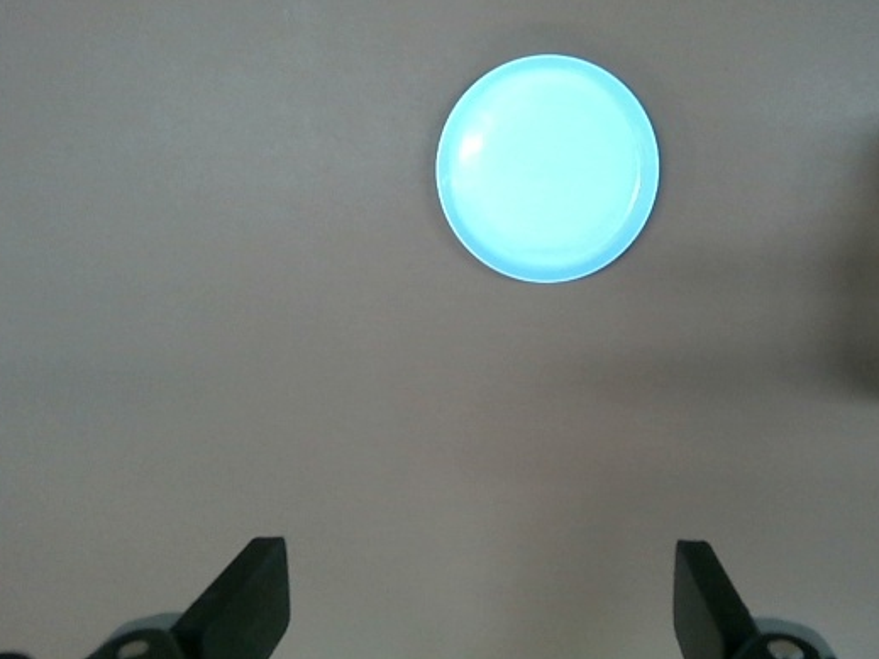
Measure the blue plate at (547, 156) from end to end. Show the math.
Real span ≈ 18.5 cm
Edge pixels: (547, 56), (547, 282)
Span in pixels = 282 − 56 = 226 px
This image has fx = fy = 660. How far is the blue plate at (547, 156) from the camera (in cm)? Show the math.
Distance from the camera = focal length × real span / span in pixels = 660 × 18.5 / 226 = 54.0 cm
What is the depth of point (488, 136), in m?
0.554
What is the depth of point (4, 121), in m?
0.566
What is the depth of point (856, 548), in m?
0.639
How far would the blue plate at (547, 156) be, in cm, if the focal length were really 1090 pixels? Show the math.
Distance from the camera = focal length × real span / span in pixels = 1090 × 18.5 / 226 = 89.2 cm
